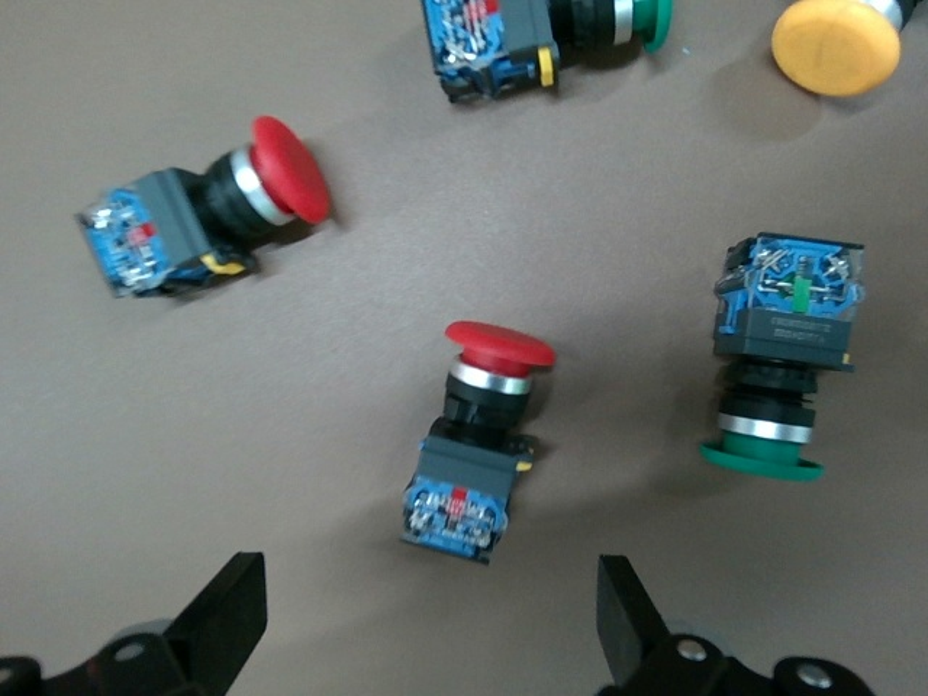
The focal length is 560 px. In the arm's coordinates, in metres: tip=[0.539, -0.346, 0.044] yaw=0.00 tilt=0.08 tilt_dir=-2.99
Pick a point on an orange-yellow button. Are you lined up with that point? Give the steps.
Orange-yellow button: pixel (835, 47)
Going straight down, the gripper lands at: (445, 527)
Gap right in the picture ~ 0.125 m
Gap up in the picture ~ 0.154 m
Picture right, in the arm's axes = (cos(yaw), sin(yaw)) = (cos(0.00), sin(0.00)) = (1.000, 0.000)
Picture up, in the arm's axes = (-sin(yaw), cos(yaw)) = (0.000, 1.000)
Move = gap right * picture right + gap up * picture up = 0.125 * (1.000, 0.000) + 0.154 * (0.000, 1.000) = (0.125, 0.154) m
New position = tip + move = (0.539, -0.346) + (0.125, 0.154) = (0.664, -0.192) m
Length of the move = sqrt(0.125**2 + 0.154**2) = 0.198 m
Lined up (within 0.02 m)? 0.198 >= 0.02, so no
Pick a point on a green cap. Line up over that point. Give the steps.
Green cap: pixel (743, 453)
Going straight down, the gripper lands at: (445, 527)
Gap right in the picture ~ 0.100 m
Gap up in the picture ~ 0.025 m
Picture right, in the arm's axes = (cos(yaw), sin(yaw)) = (cos(0.00), sin(0.00)) = (1.000, 0.000)
Picture up, in the arm's axes = (-sin(yaw), cos(yaw)) = (0.000, 1.000)
Move = gap right * picture right + gap up * picture up = 0.100 * (1.000, 0.000) + 0.025 * (0.000, 1.000) = (0.100, 0.025) m
New position = tip + move = (0.539, -0.346) + (0.100, 0.025) = (0.639, -0.321) m
Length of the move = sqrt(0.100**2 + 0.025**2) = 0.103 m
Lined up to begin with (within 0.02 m)? 0.103 >= 0.02, so no
